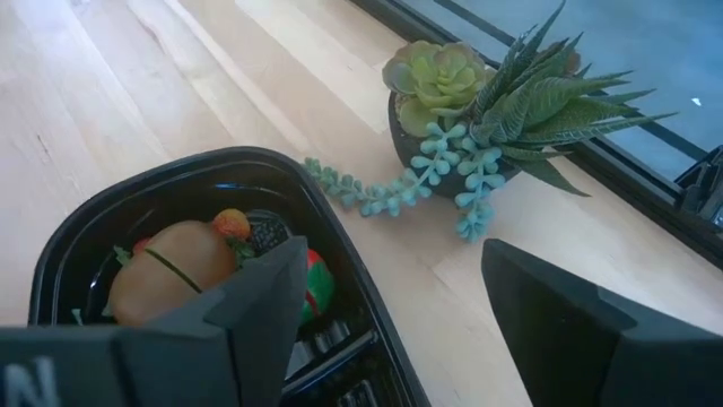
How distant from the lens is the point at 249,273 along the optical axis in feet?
0.27

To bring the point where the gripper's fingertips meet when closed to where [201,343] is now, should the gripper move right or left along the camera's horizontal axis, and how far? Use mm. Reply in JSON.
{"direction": "left", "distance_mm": 34}

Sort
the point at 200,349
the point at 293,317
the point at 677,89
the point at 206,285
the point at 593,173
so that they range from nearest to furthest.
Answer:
1. the point at 200,349
2. the point at 293,317
3. the point at 206,285
4. the point at 593,173
5. the point at 677,89

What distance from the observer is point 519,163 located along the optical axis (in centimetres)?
20.4

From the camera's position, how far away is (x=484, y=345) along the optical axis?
213mm

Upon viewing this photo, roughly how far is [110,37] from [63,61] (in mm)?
47

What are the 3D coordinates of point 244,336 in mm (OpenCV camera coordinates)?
(-21, 25, 68)

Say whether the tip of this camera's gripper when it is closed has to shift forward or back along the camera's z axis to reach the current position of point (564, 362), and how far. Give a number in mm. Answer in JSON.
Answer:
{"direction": "back", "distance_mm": 39}

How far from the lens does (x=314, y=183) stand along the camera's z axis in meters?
0.22

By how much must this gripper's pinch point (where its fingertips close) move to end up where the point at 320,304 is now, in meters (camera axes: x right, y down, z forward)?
(-0.032, 0.036, 0.088)

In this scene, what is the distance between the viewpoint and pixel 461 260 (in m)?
0.24

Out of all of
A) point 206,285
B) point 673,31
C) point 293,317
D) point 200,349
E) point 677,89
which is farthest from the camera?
point 673,31

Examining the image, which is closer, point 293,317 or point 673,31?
point 293,317

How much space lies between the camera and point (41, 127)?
29.8 cm

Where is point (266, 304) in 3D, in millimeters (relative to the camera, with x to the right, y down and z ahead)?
(-20, 21, 77)

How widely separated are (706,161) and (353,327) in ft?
0.93

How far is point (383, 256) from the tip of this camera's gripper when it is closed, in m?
0.13

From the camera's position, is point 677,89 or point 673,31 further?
point 673,31

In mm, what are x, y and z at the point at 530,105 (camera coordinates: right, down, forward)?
(82, -47, 178)

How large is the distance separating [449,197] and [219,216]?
0.15m

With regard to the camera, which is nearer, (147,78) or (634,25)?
(147,78)

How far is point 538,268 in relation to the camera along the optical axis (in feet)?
0.27

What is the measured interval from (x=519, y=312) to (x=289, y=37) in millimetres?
348

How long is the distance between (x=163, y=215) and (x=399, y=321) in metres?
0.16

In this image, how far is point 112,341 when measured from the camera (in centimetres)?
3.8

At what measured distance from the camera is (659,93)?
4.914 feet

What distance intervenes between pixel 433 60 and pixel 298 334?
0.581 feet
